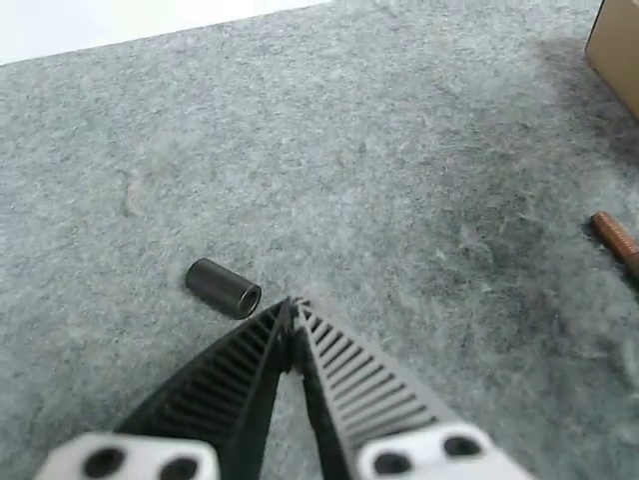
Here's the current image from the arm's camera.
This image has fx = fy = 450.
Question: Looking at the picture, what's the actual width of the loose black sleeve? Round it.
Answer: roughly 2 centimeters

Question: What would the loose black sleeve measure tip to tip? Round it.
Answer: roughly 4 centimeters

